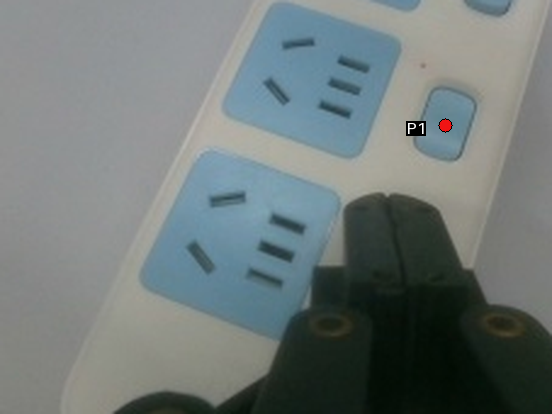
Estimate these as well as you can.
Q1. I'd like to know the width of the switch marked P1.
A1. 1.1 cm.

